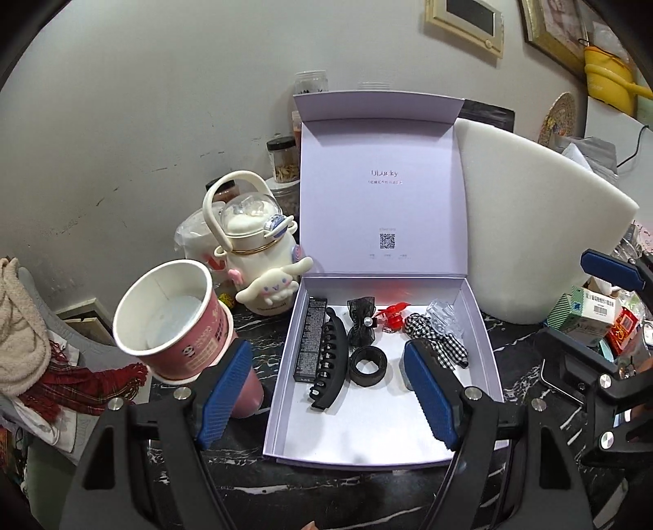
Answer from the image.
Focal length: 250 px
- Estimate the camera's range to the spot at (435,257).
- about 12 inches
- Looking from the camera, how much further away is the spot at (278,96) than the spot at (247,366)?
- about 11 inches
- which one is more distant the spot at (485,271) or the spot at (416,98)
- the spot at (485,271)
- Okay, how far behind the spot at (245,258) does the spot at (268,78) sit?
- about 3 inches
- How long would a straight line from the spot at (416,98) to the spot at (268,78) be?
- about 11 inches
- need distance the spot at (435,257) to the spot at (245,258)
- about 9 inches
